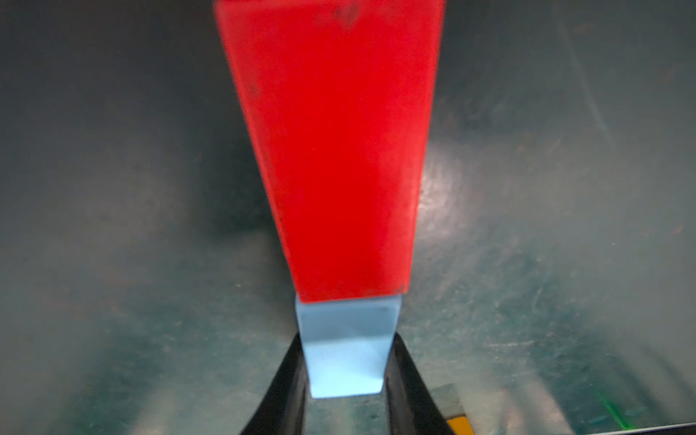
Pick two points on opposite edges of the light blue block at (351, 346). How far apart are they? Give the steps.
Real size: about 2.9 cm
Endpoints: (302, 348), (390, 346)
Apparent size = sqrt((390 - 302)^2 + (348 - 346)^2) = 88 px
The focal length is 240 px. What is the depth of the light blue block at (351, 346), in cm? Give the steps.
Depth = focal length * real size / apparent size = 240 * 2.9 / 88 = 7.9 cm
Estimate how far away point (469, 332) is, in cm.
9.8
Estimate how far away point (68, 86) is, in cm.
4.3
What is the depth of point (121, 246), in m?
0.063
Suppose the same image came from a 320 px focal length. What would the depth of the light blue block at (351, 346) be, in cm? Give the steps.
Depth = focal length * real size / apparent size = 320 * 2.9 / 88 = 10.5 cm
